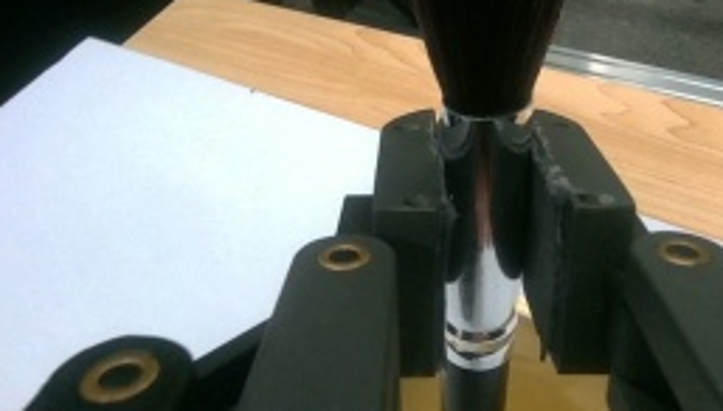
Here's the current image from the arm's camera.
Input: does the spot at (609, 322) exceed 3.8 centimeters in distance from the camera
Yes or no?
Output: yes
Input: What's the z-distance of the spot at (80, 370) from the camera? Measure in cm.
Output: It's roughly 6.5 centimeters from the lens.
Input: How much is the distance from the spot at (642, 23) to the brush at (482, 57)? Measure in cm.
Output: I get 140.1 centimeters.
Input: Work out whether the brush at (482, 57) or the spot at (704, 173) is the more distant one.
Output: I think the spot at (704, 173).
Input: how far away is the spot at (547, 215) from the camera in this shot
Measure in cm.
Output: I'd say 8.4 centimeters.
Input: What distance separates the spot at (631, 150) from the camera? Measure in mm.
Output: I'd estimate 324 millimeters.
